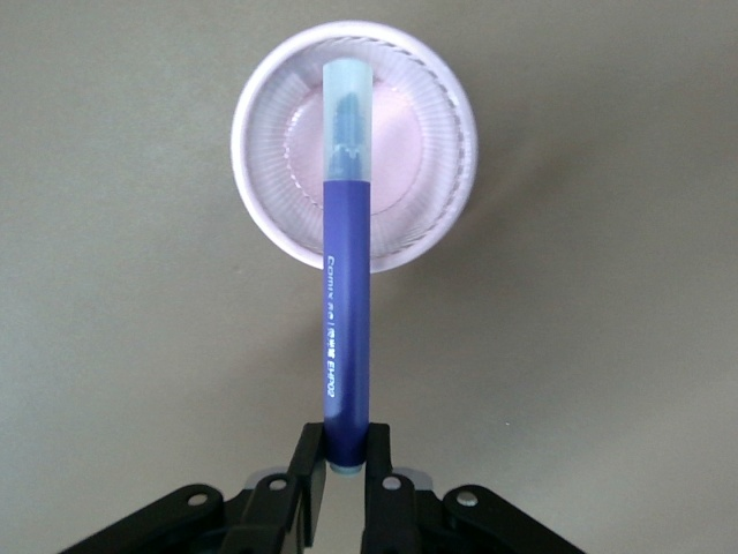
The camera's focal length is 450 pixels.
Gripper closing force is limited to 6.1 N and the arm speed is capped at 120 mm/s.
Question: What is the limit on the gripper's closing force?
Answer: The closing force is limited to 6.1 N.

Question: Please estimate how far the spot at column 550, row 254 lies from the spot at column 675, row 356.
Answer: 125 mm

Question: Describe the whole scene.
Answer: Two black gripper fingers reach in from the bottom of the view and hold a blue-purple marker by its end. The marker's capped end is over a round, pale pinkish-white container with ridged inner walls. The surface below is plain grey-beige, with soft shadows to the right of the container.

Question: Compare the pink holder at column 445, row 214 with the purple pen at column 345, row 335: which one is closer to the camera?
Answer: the purple pen

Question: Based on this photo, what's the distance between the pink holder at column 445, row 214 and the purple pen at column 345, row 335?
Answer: 67 mm

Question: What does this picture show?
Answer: A black gripper holds a blue-purple marker with a translucent light blue cap over a round, pale pink cup on a plain grey surface.

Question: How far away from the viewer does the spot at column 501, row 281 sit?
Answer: 288 mm

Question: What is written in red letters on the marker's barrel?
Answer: The lettering on the barrel is white, not red, and it includes the word Comix.

